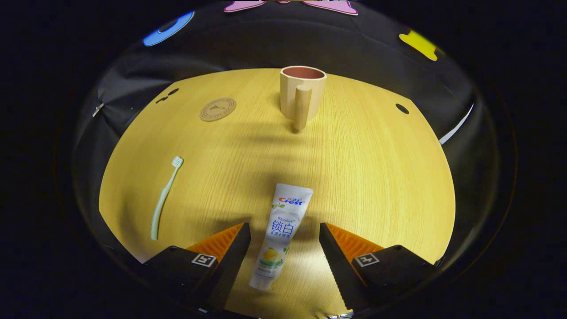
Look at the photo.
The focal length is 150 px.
Where in the image can you see the round brown coaster? Return JSON.
Answer:
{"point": [217, 109]}
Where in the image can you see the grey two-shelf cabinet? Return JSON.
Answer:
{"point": null}
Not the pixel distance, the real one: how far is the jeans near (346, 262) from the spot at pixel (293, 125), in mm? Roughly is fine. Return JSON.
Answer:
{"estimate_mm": null}
Find a beige cup and give the pixel. Return JSON.
Answer:
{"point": [302, 95]}
Do you have the wooden desktop in sight? Return JSON.
Answer:
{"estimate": true}
Which one is more distant from the lens: the spot at pixel (325, 106) or the spot at pixel (360, 69)? Return JSON.
Answer:
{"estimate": "spot at pixel (360, 69)"}
how far between the spot at pixel (393, 140) and the white toothpaste tube near (280, 235)
Use mm. Roughly is fine. Return JSON.
Answer:
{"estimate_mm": 306}
